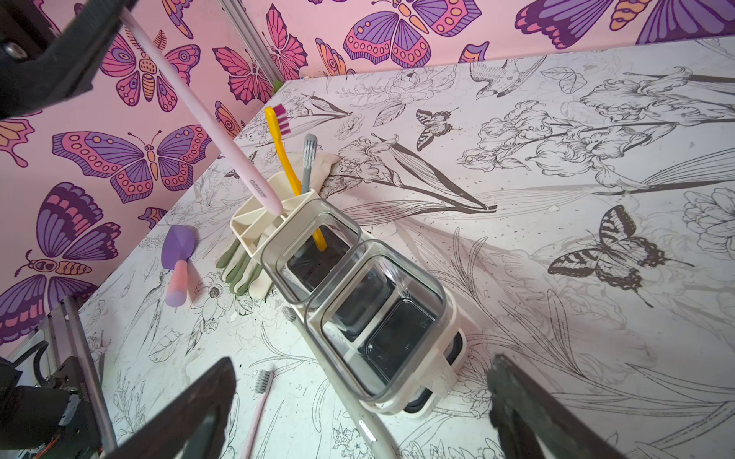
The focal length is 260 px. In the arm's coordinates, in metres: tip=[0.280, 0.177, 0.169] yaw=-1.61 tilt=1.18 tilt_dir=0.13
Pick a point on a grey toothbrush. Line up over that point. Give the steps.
Grey toothbrush: at (368, 424)
Where the gripper would land: (408, 399)
Offset right in the image: about -0.058 m
Offset up in the image: about -0.004 m
Image right, in the arm's axes = (cos(yaw), sin(yaw)) = (cos(-1.61), sin(-1.61)) = (-0.039, -0.999)
Image up, in the arm's axes = (-sin(yaw), cos(yaw)) = (0.999, -0.039)
Move = offset right * image right + offset up * image up = -0.058 * (-0.039, -0.999) + (-0.004) * (0.999, -0.039) = (-0.002, 0.058) m
Target = tip + move = (0.280, 0.177) + (-0.002, 0.058) = (0.278, 0.235) m
Length of the move = sqrt((-0.002)^2 + 0.058^2) = 0.058 m
Lined up before moving (within 0.02 m)? 0.058 >= 0.02, so no
